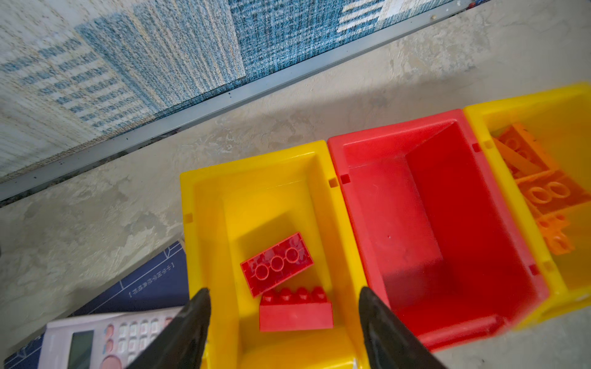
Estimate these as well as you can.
If the camera's axes are x right, y down, z forward, what are the coordinates of the calculator relative to the camera, in cm? [-16.0, 13.4, 18.0]
